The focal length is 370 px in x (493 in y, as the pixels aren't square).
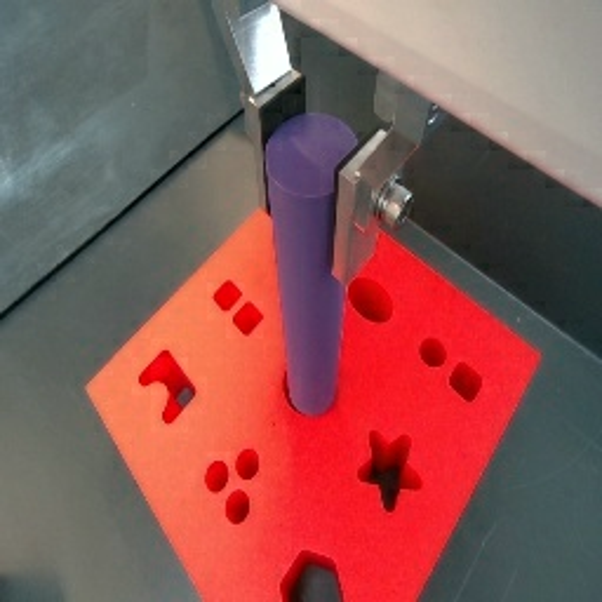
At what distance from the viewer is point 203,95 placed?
1.448 feet

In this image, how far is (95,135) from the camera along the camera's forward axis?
0.39 meters

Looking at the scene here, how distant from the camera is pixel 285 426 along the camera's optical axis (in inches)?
9.37

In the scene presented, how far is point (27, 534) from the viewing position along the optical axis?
270mm

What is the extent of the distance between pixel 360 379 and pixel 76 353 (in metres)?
0.26

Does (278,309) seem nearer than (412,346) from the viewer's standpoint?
No

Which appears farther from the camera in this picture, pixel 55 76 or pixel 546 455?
pixel 55 76

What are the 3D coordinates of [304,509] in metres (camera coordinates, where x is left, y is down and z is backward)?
(-0.006, 0.092, -0.215)

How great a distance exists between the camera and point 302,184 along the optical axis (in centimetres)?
11.6

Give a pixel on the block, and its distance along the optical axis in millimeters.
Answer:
(318, 483), 221 millimeters

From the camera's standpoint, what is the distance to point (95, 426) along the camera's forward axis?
301 millimetres

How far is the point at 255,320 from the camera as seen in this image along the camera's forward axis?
29.1cm

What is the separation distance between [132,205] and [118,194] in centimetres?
1.7

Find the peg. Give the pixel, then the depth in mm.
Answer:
(309, 273), 138 mm

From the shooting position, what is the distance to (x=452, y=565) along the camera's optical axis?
23.8cm

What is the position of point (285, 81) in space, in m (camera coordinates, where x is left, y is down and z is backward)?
(0.003, -0.057, -0.127)

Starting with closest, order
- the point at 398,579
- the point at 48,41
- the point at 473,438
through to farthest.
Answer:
1. the point at 398,579
2. the point at 473,438
3. the point at 48,41

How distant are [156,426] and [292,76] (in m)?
0.19

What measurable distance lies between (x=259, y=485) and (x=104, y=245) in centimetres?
27.3
